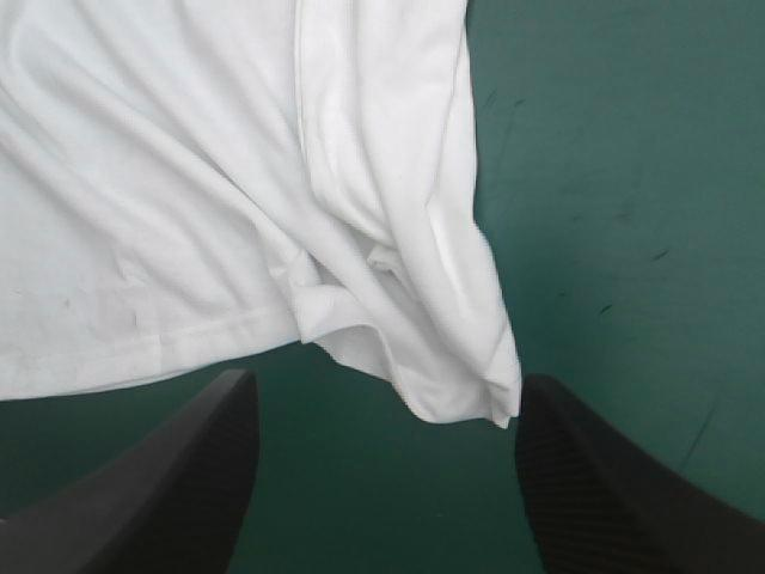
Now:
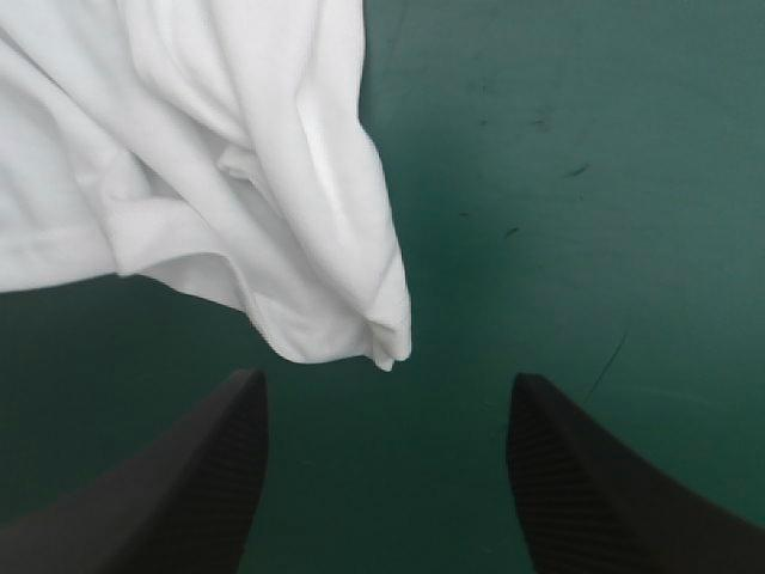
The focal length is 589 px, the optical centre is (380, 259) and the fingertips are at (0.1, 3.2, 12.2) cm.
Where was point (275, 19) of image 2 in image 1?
[411, 151]
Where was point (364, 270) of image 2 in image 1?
[482, 338]
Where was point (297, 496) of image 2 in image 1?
[431, 544]
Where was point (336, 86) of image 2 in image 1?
[456, 196]
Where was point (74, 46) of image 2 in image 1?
[270, 177]
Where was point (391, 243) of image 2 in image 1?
[502, 317]
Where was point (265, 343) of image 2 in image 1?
[405, 406]
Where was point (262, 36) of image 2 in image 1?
[401, 164]
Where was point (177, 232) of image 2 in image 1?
[341, 310]
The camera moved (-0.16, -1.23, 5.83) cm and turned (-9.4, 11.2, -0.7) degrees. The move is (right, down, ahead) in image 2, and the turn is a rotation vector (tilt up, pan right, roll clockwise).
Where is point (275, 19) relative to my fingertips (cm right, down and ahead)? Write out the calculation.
In image 1: (411, 151)
Lens distortion: small
Corrected for the turn = (411, 151) rotated by (9.4, -11.2, 0.7) degrees = (296, 45)
Disparity in y = 45 - 19 = 26 px
Pixels from centre = 45 - 259 = -214 px
Depth = (focal length × move down - pixels from centre × move ahead) / disparity = (589 × (-1.23) - (-214) × 5.83) / 26 = (-724.47 - (-1247.62)) / 26 = 523.15 / 26 = 20.1 cm
Right of the camera = (x - centre x) × depth / focal length = (275 - 380) × 20.1 / 589 = -3.6 cm
Down from the camera = (y - centre y) × depth / focal length = (19 - 259) × 20.1 / 589 = -8.2 cm
Offset = (right, down, depth) - fingertips = (-3.6, -8.2, 20.1) - (0.1, 3.2, 12.2) = (-3.7, -11.4, 7.9) cm
Between the fingers? no
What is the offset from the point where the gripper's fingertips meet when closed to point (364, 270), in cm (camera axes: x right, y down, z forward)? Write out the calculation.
In image 1: (482, 338)
Lens distortion: small
Corrected for the turn = (482, 338) rotated by (9.4, -11.2, 0.7) degrees = (365, 241)
Disparity in y = 241 - 270 = -29 px
Pixels from centre = 241 - 259 = -18 px
Depth = (focal length × move down - pixels from centre × move ahead) / disparity = (589 × (-1.23) - (-18) × 5.83) / (-29) = (-724.47 - (-104.94)) / (-29) = -619.53 / (-29) = 21.4 cm
Right of the camera = (x - centre x) × depth / focal length = (364 - 380) × 21.4 / 589 = -0.6 cm
Down from the camera = (y - centre y) × depth / focal length = (270 - 259) × 21.4 / 589 = 0.4 cm
Offset = (right, down, depth) - fingertips = (-0.6, 0.4, 21.4) - (0.1, 3.2, 12.2) = (-0.7, -2.8, 9.2) cm
Between the fingers? no
